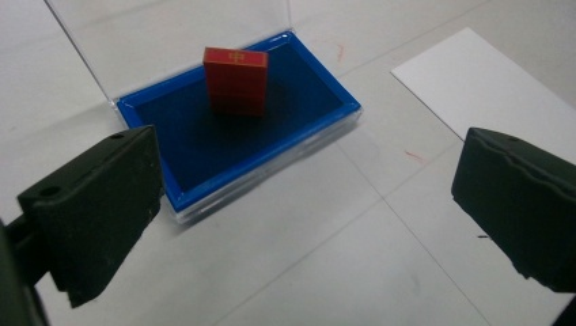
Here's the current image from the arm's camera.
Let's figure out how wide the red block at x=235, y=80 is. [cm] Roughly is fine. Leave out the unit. 3
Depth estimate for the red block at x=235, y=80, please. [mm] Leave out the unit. 163
